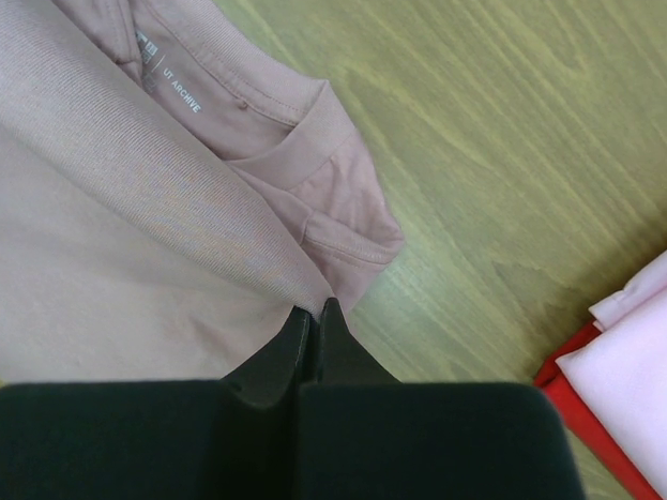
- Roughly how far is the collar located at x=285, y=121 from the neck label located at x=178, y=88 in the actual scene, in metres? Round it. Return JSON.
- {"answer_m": 0.06}
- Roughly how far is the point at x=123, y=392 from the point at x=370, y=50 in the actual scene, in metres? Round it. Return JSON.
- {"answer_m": 0.22}
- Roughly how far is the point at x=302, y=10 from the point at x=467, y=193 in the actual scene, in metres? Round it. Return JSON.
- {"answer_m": 0.13}
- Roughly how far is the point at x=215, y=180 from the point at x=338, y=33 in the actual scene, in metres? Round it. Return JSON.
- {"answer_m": 0.13}
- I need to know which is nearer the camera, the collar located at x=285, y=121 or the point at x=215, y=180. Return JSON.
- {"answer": "point at x=215, y=180"}
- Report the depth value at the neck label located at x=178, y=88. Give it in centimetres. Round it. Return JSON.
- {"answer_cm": 21}
